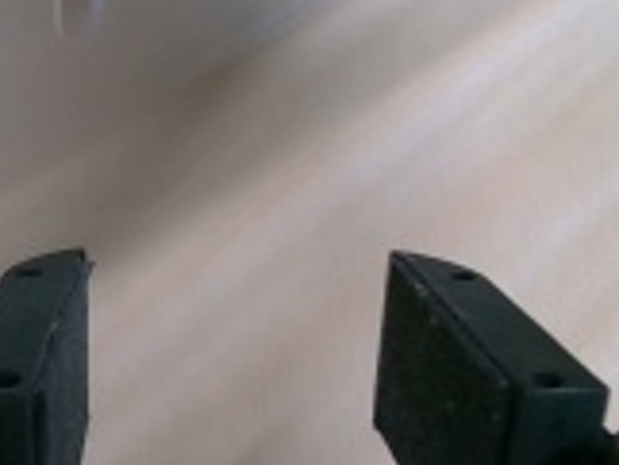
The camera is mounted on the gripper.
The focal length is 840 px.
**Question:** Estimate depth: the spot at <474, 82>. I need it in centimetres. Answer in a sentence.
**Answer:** The camera is 22.4 centimeters from the spot at <474, 82>.

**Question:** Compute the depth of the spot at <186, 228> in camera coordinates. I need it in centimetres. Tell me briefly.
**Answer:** 17.6 centimeters.

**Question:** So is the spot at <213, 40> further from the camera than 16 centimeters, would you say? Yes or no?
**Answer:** Yes

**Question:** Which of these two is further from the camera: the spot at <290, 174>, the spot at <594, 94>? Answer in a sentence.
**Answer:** The spot at <594, 94> is deeper.

